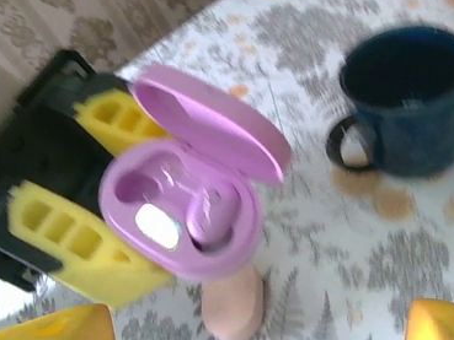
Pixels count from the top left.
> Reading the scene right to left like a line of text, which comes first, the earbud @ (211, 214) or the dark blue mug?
the dark blue mug
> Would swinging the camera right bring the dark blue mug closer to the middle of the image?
yes
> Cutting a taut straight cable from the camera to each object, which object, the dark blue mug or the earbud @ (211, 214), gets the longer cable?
the dark blue mug
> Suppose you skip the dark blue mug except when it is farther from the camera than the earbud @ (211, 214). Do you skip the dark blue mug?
no
